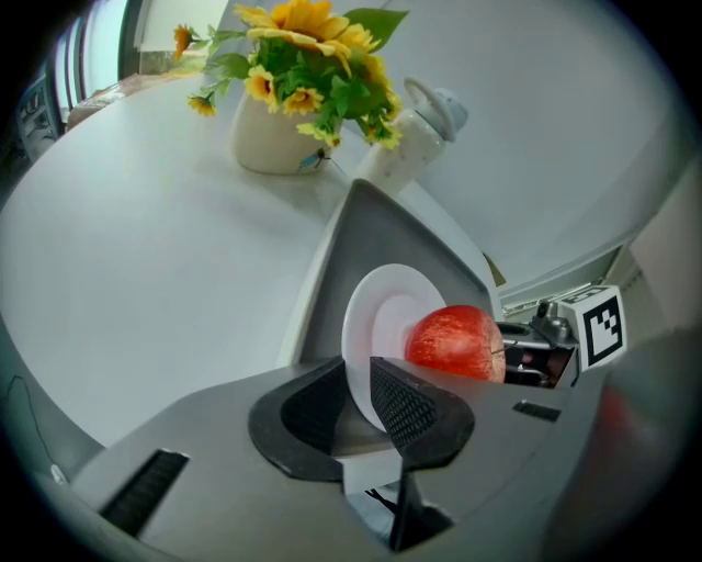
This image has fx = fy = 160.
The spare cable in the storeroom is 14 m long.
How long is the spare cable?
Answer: The spare cable is 14 m long.
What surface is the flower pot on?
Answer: A white tabletop
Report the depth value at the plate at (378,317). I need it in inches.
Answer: 5 in
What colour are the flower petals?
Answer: Yellow
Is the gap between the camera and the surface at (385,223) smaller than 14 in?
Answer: yes
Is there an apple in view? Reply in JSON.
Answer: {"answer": "yes"}
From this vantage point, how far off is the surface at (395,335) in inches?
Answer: 6 in
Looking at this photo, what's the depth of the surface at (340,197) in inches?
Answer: 8 in
